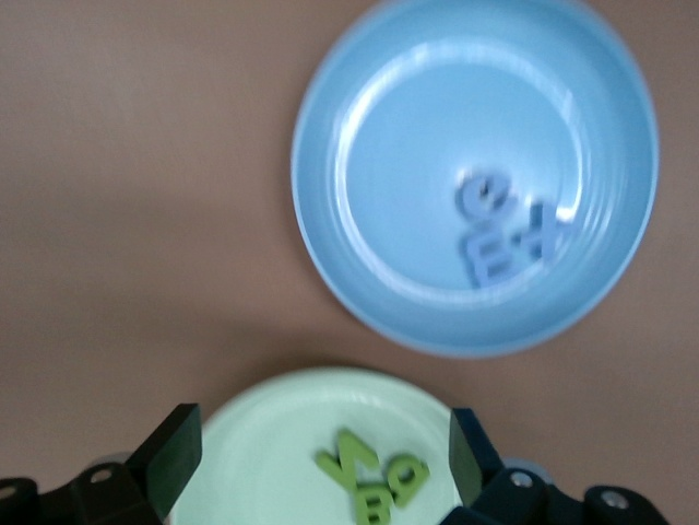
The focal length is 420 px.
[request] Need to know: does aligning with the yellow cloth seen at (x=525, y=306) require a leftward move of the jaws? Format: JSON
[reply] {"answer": null}
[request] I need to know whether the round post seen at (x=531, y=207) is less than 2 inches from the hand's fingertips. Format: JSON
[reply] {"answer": null}
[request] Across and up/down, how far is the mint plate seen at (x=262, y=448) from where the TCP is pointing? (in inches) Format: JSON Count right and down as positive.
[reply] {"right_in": -1.8, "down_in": 2.4}
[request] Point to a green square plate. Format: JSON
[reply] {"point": null}
